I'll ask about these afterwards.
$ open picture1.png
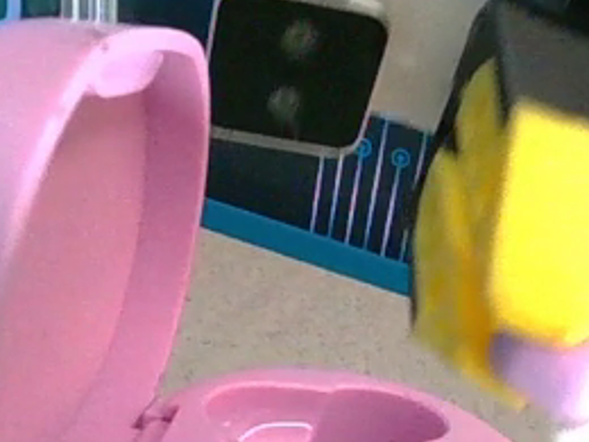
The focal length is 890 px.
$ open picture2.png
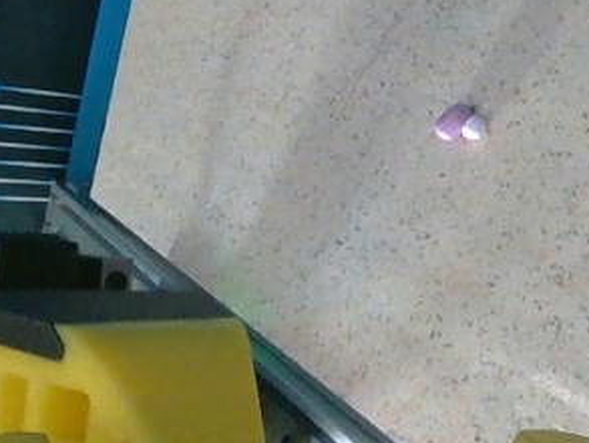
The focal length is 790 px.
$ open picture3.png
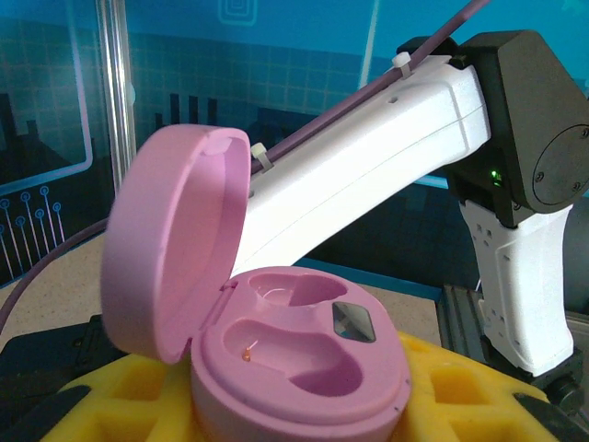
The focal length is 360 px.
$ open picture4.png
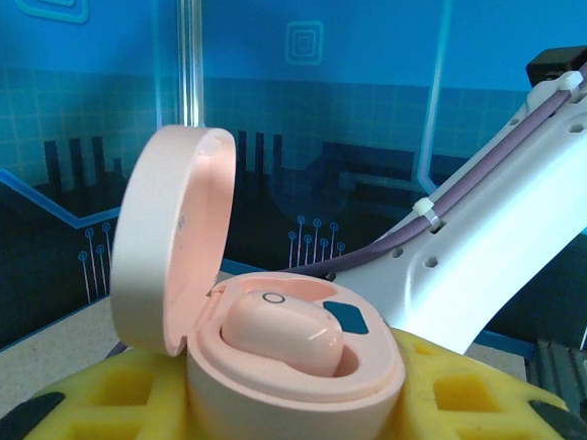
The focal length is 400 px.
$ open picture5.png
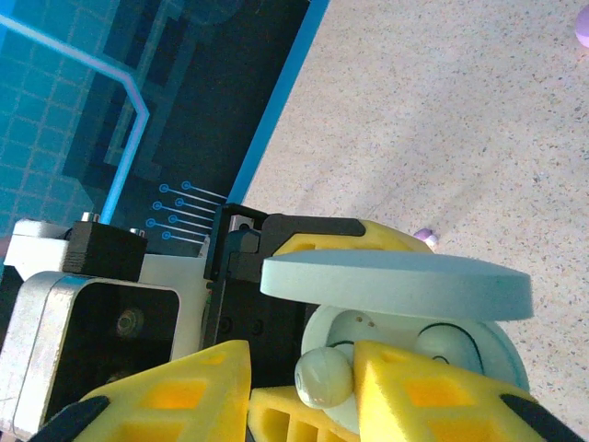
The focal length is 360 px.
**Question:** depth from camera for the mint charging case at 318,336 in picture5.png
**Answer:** 106 mm

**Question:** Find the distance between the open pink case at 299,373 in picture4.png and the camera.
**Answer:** 58 mm

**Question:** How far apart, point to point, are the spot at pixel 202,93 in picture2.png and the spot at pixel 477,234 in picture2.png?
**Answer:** 271 mm

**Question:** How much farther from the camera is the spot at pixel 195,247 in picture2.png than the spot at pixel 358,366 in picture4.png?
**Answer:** 542 mm

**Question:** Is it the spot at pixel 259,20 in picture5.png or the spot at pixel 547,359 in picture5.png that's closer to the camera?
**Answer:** the spot at pixel 547,359 in picture5.png

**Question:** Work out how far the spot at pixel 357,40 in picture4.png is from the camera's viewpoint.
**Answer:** 678 mm

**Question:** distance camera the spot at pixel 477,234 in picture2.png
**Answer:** 418 mm

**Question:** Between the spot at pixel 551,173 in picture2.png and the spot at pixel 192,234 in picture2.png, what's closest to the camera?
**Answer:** the spot at pixel 551,173 in picture2.png

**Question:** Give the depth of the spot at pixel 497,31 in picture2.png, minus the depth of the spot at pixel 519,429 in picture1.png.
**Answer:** -183 mm

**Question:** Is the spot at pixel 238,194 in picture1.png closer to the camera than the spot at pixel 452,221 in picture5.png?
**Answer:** no

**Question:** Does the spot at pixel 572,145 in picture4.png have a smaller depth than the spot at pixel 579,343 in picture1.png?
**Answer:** no

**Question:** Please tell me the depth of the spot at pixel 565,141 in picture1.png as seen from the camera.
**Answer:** 140 mm

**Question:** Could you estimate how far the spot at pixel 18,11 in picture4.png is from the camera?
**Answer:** 537 mm

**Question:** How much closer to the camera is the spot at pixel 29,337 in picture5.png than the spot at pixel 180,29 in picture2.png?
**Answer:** 537 mm

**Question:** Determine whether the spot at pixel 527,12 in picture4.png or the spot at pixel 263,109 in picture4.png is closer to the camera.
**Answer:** the spot at pixel 527,12 in picture4.png

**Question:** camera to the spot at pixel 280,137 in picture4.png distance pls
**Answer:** 796 mm

